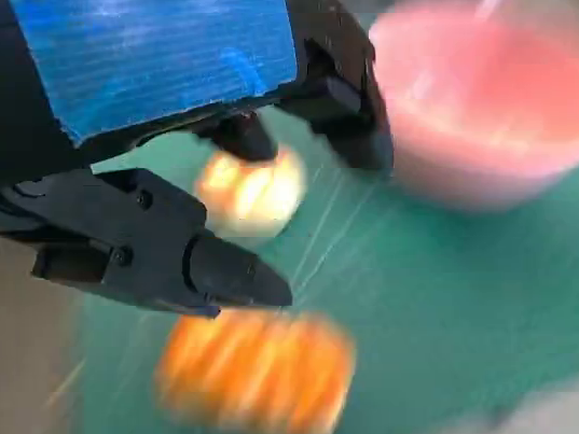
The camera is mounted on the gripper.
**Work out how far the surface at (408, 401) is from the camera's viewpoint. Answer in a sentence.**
Looking through the camera, the surface at (408, 401) is about 26.9 cm away.

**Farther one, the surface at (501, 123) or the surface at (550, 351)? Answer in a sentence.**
When the surface at (501, 123) and the surface at (550, 351) are compared by camera distance, the farther is the surface at (501, 123).

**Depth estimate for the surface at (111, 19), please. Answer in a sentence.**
From the viewpoint of this photo, the surface at (111, 19) is 5.4 cm away.

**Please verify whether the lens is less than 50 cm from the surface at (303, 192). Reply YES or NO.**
YES

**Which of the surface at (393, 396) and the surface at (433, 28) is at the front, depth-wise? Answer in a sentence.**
Between the surface at (393, 396) and the surface at (433, 28), the one more in the foreground is the surface at (393, 396).

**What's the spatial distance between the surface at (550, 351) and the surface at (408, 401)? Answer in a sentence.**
The direct distance between the surface at (550, 351) and the surface at (408, 401) works out to 10.8 cm.

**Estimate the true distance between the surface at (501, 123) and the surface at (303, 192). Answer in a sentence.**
As the crow flies, the surface at (501, 123) to the surface at (303, 192) is 20.1 cm.

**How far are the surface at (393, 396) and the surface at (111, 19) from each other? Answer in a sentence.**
The surface at (111, 19) lies at a distance from the surface at (393, 396) of about 27.4 cm.

